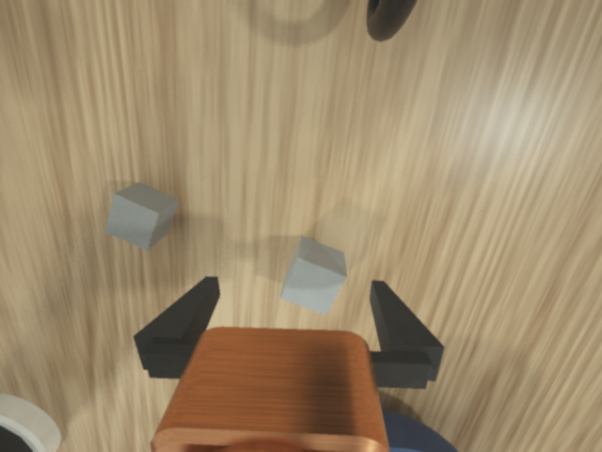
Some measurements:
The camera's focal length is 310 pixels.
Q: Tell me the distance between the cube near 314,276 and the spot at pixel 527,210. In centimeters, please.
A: Around 13.3 centimeters.
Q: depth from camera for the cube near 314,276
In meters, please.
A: About 0.175 meters from the camera.
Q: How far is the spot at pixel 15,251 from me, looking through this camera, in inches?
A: 8.6 inches from the camera.
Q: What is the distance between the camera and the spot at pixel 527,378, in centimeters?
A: Depth: 23.1 centimeters.
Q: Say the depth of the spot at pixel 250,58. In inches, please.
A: Approximately 6.4 inches.
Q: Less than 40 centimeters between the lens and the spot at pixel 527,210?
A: Yes.
